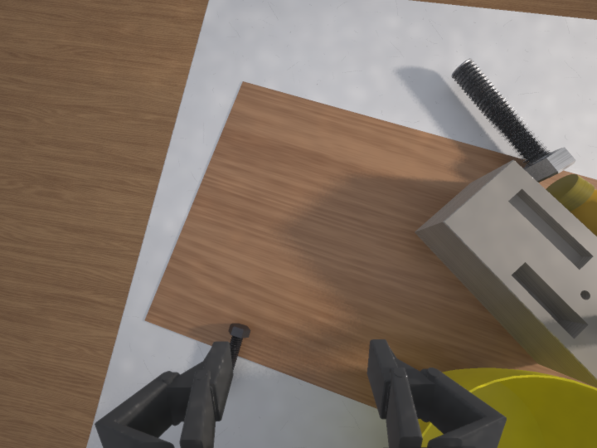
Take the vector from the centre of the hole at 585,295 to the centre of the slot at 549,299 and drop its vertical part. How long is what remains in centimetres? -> 2.4
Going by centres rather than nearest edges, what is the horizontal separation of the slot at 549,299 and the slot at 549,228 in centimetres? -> 4.8
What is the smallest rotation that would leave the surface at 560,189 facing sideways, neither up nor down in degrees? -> 0
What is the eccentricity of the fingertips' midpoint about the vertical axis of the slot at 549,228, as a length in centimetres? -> 18.7
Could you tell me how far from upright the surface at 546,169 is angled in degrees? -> 30
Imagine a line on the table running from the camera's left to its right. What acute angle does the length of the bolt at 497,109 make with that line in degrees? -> 59
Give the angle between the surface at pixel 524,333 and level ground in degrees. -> 90
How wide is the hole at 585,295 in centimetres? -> 0.6
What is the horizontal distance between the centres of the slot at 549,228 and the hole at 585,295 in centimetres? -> 4.7
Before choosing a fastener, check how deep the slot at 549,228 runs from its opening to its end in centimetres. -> 0.8
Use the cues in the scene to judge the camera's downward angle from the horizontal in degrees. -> 80
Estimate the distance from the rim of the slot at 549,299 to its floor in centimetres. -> 2.0
